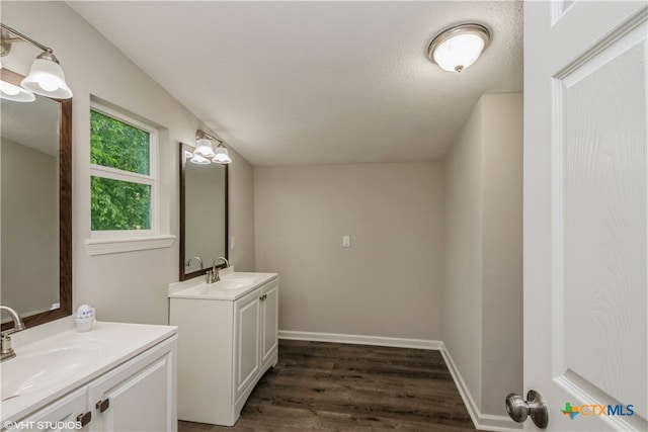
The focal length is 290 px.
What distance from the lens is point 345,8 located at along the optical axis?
4.16 ft

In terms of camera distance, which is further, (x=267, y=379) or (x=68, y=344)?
(x=267, y=379)

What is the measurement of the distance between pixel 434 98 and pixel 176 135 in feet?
6.06

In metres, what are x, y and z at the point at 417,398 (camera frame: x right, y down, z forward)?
(0.73, 1.41, 2.21)

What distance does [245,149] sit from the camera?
9.61ft

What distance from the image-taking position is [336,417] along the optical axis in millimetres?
1986

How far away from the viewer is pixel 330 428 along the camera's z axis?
1883mm

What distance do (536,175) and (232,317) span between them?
1.81 m

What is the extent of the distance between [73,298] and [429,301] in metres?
2.97

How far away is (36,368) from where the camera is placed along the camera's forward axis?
105 centimetres

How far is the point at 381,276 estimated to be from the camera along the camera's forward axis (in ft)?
10.5

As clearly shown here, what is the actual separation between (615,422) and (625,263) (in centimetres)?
24

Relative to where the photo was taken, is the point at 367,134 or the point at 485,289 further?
the point at 367,134

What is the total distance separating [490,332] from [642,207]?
1.73m

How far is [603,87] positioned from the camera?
45 cm

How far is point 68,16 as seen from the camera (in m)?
1.35

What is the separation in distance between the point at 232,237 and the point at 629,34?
2863 millimetres

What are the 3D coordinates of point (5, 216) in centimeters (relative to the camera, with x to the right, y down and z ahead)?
(-126, 0, 113)

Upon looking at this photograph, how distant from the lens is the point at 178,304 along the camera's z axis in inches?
77.4

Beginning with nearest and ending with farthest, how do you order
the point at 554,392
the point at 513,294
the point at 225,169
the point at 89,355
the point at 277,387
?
the point at 554,392 < the point at 89,355 < the point at 513,294 < the point at 277,387 < the point at 225,169

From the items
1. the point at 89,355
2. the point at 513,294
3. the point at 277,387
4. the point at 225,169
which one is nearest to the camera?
the point at 89,355

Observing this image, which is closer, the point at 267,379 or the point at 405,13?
the point at 405,13

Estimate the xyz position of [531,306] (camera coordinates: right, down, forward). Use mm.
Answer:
(471, 205, 649)
